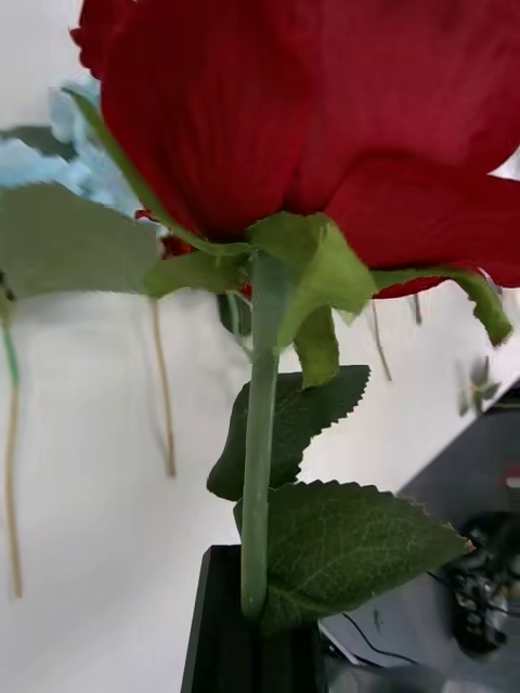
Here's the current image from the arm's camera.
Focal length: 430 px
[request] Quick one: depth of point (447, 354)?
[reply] Roughly 659mm from the viewpoint.
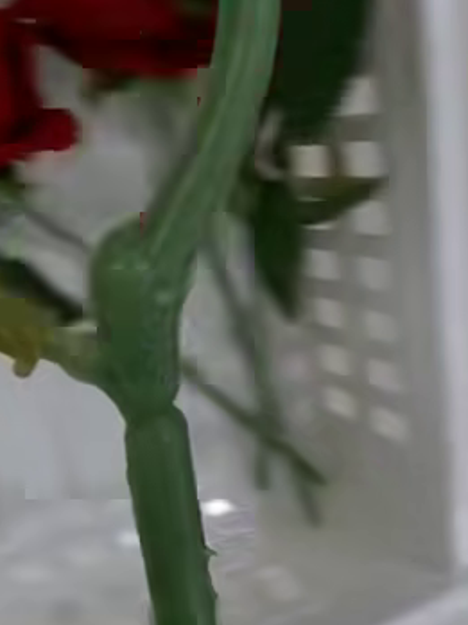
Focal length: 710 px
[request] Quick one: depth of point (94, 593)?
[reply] Roughly 349mm from the viewpoint.
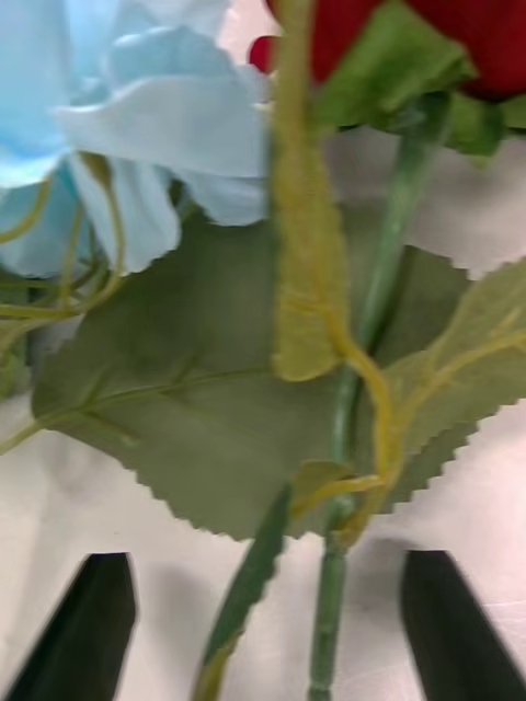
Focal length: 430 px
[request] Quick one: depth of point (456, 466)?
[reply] Roughly 101mm from the viewpoint.
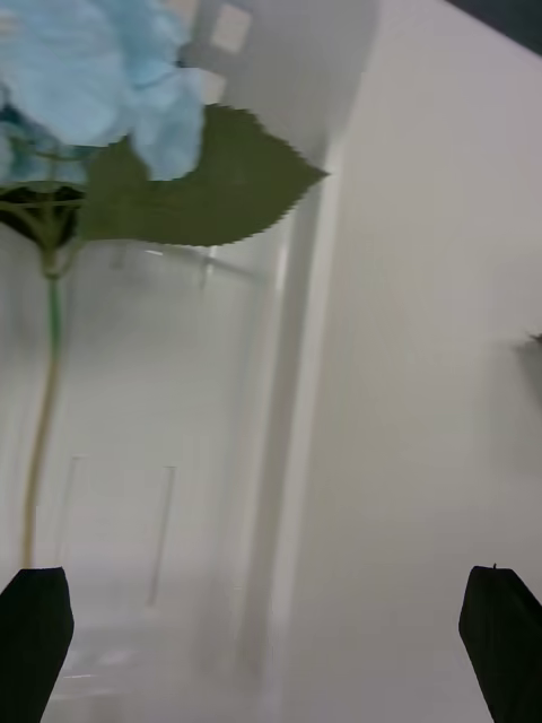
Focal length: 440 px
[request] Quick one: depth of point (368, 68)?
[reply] Roughly 338mm from the viewpoint.
